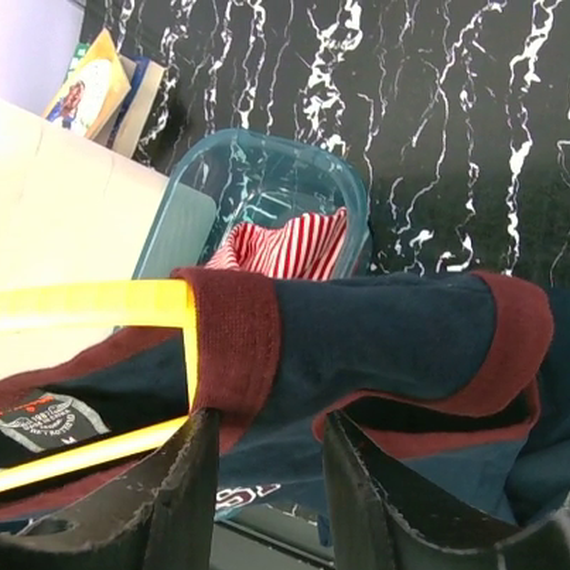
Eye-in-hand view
Operator: An arrow drawn on the photo from the yellow bar at x=26, y=304 to the maroon shoulder strap at x=232, y=340 points which way horizontally, right or left?
Robot: right
Operator: If I crop a thin strip at a time from the left side, which of the maroon shoulder strap at x=232, y=340 or the yellow bar at x=26, y=304 stays in the picture longer?
Robot: the maroon shoulder strap
